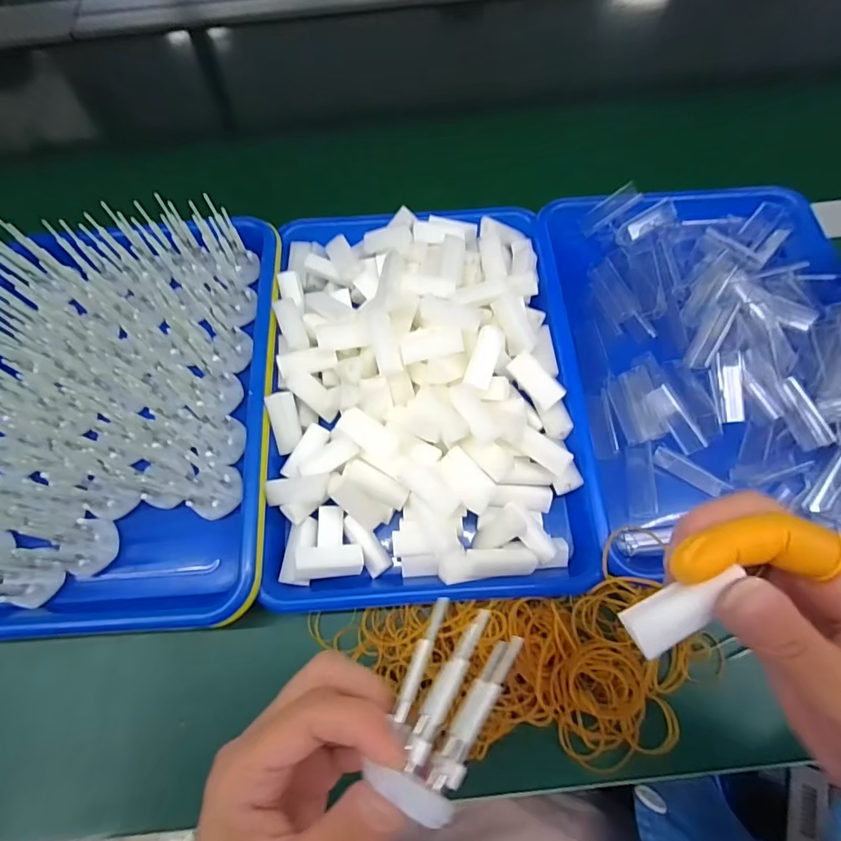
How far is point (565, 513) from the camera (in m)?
0.340
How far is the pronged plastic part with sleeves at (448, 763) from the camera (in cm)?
18.7
